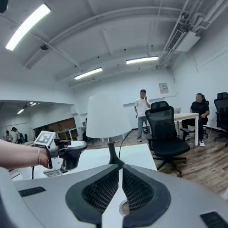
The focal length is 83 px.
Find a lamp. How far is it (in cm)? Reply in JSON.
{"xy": [107, 116], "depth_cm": 32.3}
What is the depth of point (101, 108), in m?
0.328
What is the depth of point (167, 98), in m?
3.942
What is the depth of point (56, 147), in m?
0.233
